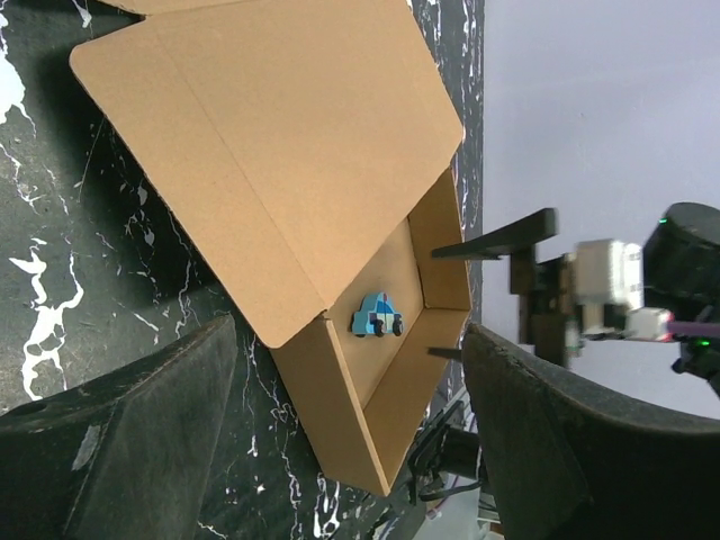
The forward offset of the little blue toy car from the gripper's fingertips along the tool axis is 6 inches.
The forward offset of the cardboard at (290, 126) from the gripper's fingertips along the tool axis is 6 inches.
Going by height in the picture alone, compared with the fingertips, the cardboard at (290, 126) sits higher.
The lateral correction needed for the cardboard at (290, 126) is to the left.
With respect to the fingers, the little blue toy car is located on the right.
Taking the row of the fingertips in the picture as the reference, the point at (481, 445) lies below it.
